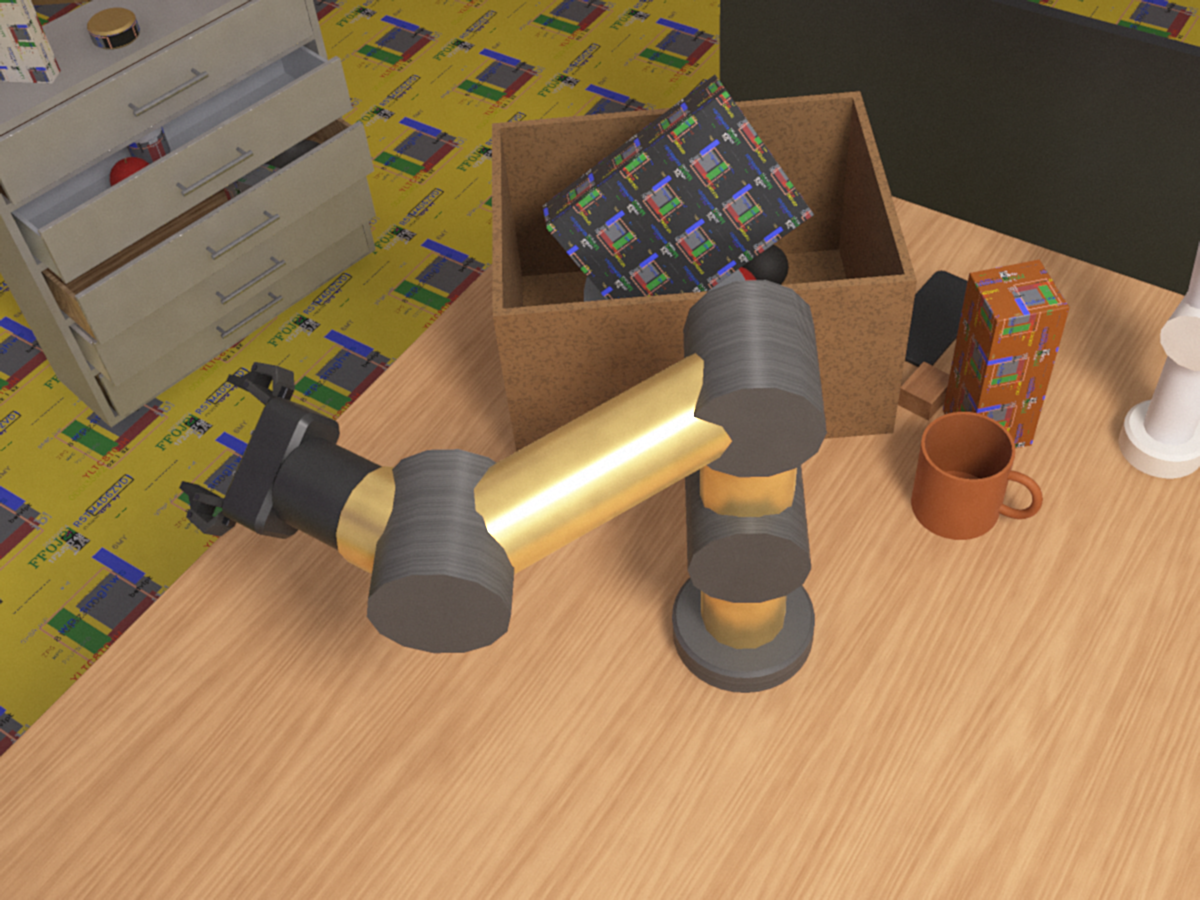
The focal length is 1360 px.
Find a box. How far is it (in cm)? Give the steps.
Position in the image: (677, 202)
Opposite edges: (585, 273), (764, 144)
Size in pixels = √((764 − 585)² + (273 − 144)²) = 221 px
Real size ≈ 21.1 cm
Distance from the camera = focal length × real size / size in pixels = 1360 × 21.1 / 221 = 129.8 cm
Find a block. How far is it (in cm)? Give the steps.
Position in the image: (924, 391)
Opposite edges: (913, 412), (935, 368)
Size in pixels = √((935 − 913)² + (412 − 368)²) = 49 px
Real size ≈ 5.5 cm
Distance from the camera = focal length × real size / size in pixels = 1360 × 5.5 / 49 = 152.7 cm
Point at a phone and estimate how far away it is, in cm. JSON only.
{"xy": [935, 318], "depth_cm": 153.6}
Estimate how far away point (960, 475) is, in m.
1.396
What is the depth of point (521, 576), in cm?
135.5
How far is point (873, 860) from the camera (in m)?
1.144
